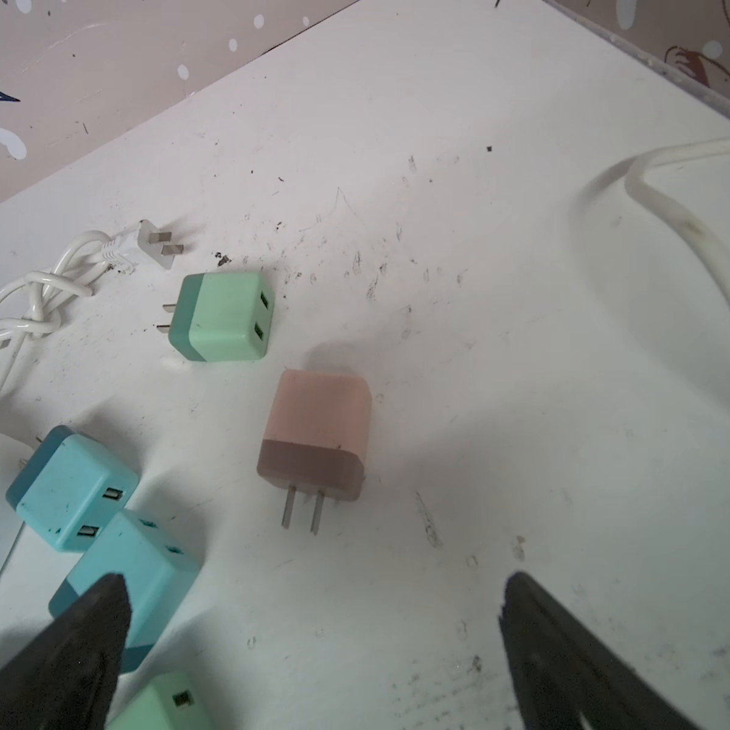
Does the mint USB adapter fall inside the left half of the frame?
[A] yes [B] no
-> A
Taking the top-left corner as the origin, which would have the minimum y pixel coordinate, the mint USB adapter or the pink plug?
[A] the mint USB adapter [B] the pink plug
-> A
